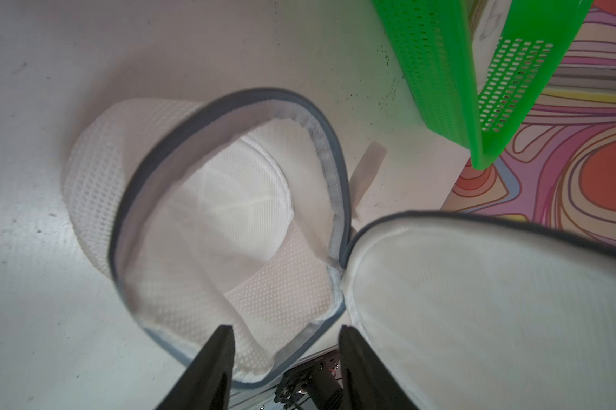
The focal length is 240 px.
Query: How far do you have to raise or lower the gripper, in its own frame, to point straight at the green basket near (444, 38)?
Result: 4.5 inches up.
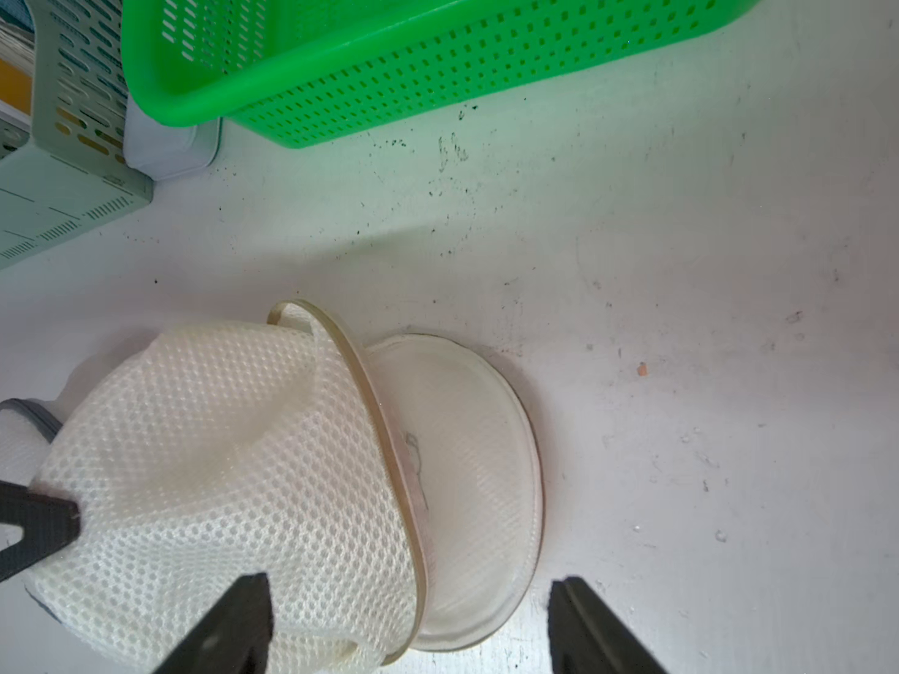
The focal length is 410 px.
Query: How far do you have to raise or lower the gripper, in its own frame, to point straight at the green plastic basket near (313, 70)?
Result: 4.6 inches up.
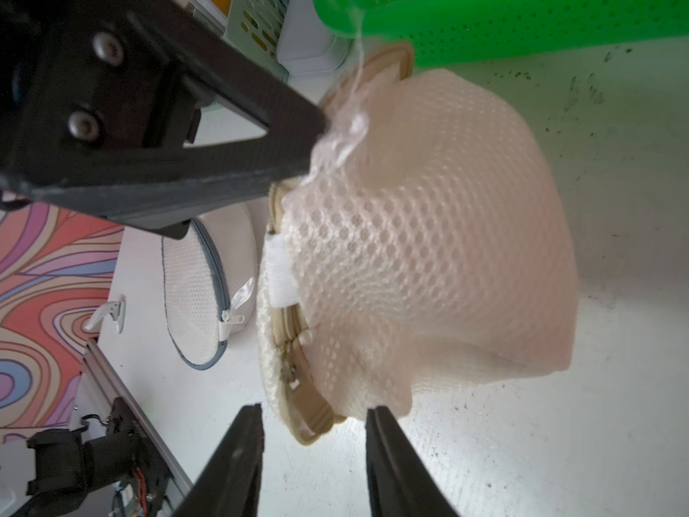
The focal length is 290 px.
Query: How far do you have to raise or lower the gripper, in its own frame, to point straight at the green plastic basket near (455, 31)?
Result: 5.0 inches up.
